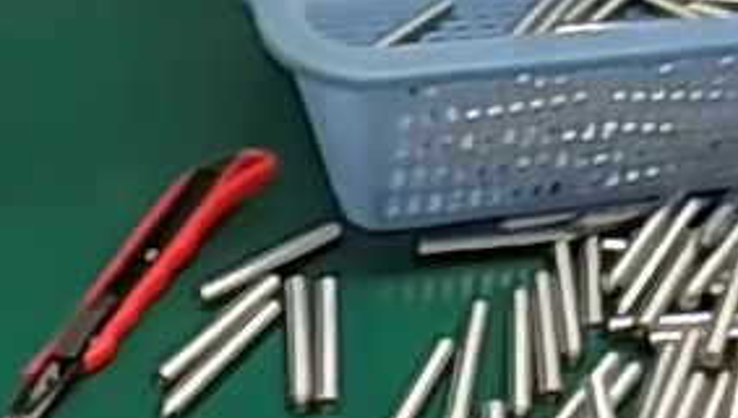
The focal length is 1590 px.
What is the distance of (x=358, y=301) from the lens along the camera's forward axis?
0.53 m

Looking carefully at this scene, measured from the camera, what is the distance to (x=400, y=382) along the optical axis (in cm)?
50.3

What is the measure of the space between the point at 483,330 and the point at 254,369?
0.249 feet

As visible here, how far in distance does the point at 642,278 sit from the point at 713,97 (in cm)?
7.7

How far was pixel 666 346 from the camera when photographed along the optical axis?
51.5 cm

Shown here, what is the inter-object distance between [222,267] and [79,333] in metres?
0.06

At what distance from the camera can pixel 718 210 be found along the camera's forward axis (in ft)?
1.86

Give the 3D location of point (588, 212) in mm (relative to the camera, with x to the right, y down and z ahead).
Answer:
(79, 2, 572)

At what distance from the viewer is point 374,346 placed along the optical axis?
51.5 centimetres

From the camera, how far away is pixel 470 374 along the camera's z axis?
1.659ft

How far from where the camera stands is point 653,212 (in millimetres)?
566

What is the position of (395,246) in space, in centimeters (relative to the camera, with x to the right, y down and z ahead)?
(0.9, 1.3, 56.3)

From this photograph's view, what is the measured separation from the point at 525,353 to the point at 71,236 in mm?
215

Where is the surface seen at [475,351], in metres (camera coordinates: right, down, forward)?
(0.035, 0.046, 0.515)

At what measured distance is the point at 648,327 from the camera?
52.3 centimetres

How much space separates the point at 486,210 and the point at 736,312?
0.10m

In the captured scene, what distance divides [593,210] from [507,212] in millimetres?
32

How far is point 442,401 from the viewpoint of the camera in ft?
1.63
